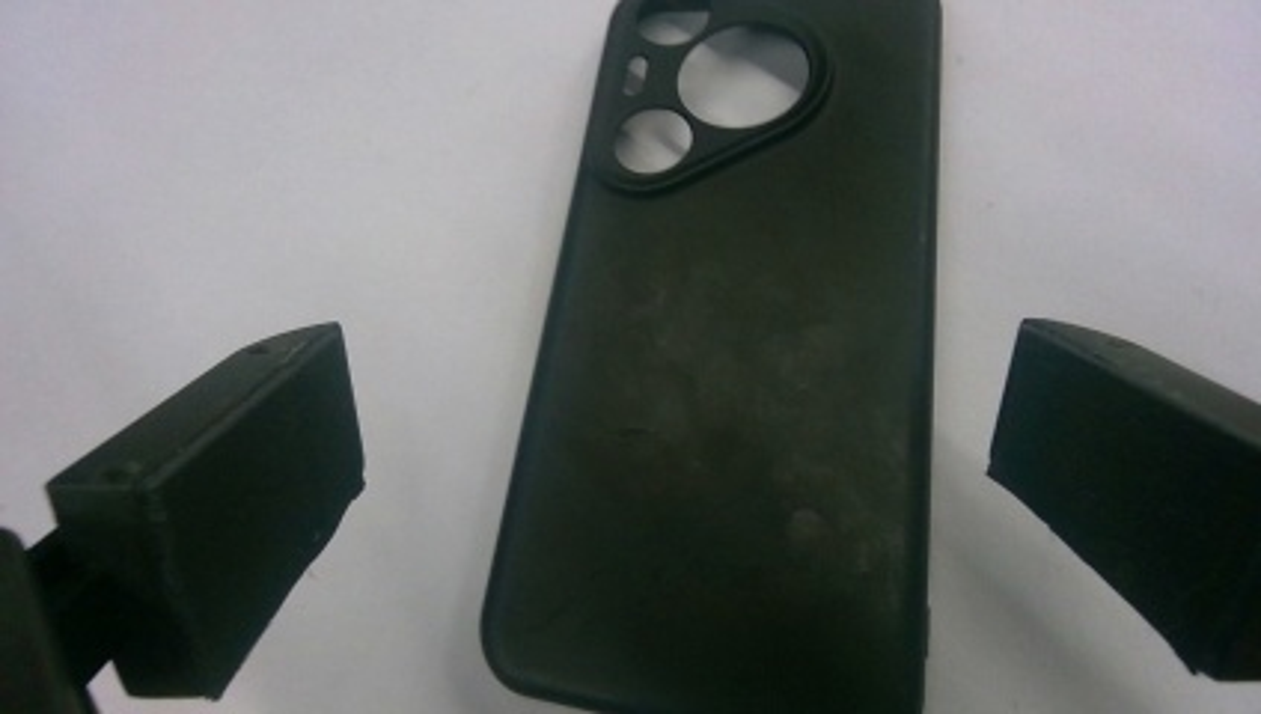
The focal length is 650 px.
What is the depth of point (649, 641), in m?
0.113
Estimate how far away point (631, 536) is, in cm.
11.9
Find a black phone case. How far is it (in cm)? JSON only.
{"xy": [712, 572], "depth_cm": 11.4}
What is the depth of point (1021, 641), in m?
0.110
